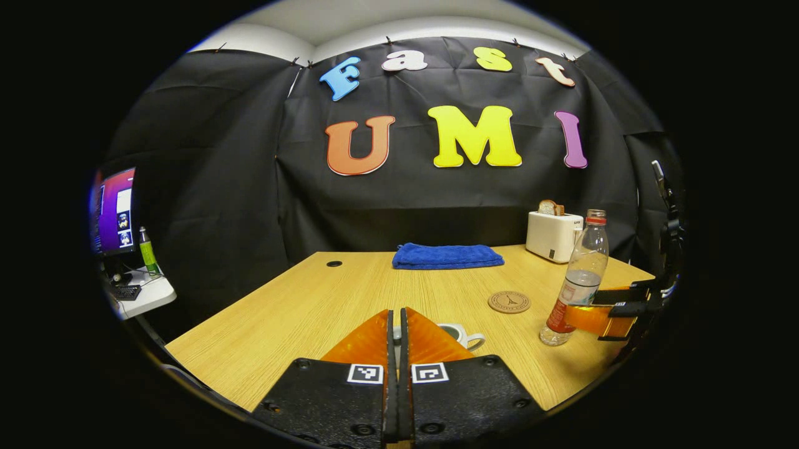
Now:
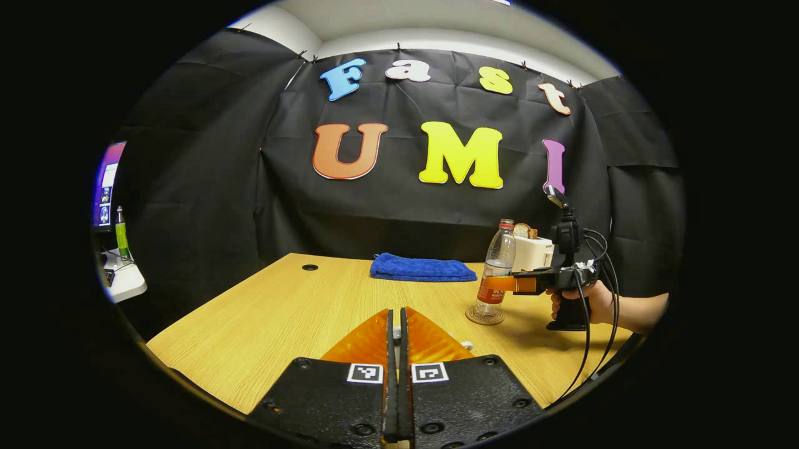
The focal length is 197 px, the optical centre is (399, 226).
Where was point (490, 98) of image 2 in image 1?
[492, 77]
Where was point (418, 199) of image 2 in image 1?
[437, 185]
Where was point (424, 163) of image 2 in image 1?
[437, 148]
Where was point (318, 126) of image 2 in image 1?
[327, 126]
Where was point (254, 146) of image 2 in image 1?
[269, 155]
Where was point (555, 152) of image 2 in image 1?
[570, 123]
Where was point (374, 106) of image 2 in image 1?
[378, 100]
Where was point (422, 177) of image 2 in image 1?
[437, 162]
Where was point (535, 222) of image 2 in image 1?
[561, 197]
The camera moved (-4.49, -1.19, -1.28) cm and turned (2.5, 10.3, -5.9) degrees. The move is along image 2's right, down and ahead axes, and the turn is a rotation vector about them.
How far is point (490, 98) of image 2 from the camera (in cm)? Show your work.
In image 1: (492, 77)
Lens distortion: too large to triangulate
Depth: about 63.8 cm
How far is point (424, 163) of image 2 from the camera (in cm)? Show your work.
In image 1: (437, 148)
Lens distortion: too large to triangulate
Depth: about 69.3 cm
